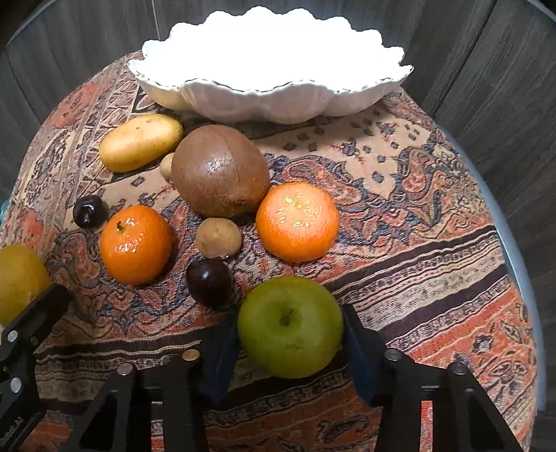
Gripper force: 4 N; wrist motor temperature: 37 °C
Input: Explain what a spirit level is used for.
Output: A spirit level is used to check whether a surface is perfectly horizontal or vertical.
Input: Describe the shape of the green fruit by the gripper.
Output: round, like a ball
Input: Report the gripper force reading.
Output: The gripper force is 4 N.
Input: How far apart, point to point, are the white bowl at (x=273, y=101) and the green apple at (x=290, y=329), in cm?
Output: 13 centimeters
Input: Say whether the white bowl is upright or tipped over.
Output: upright
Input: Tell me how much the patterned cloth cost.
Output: I can't tell what the cloth cost from a photo.
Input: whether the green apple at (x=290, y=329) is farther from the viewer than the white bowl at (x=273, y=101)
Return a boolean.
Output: false
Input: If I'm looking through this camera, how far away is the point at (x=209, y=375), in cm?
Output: 7 centimeters
